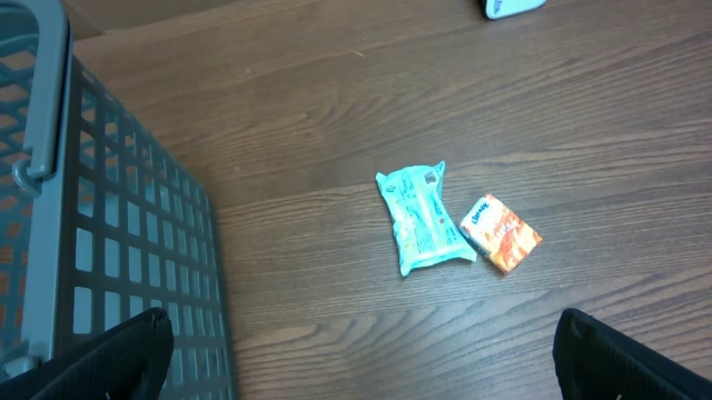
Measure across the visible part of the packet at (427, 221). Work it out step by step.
Actual size ≈ 11.7 cm
Endpoints: (413, 166), (438, 262)
Size in the image = sqrt((438 - 413)^2 + (262 - 166)^2) = 99 px
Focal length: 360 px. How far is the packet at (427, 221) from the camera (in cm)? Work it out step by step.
Depth = focal length * actual size / size in the image = 360 * 11.7 / 99 = 42.5 cm
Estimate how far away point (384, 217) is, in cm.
43.8
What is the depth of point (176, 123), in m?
0.538
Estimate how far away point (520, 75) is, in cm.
47.6
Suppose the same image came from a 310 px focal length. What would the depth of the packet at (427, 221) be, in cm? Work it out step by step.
Depth = focal length * actual size / size in the image = 310 * 11.7 / 99 = 36.6 cm
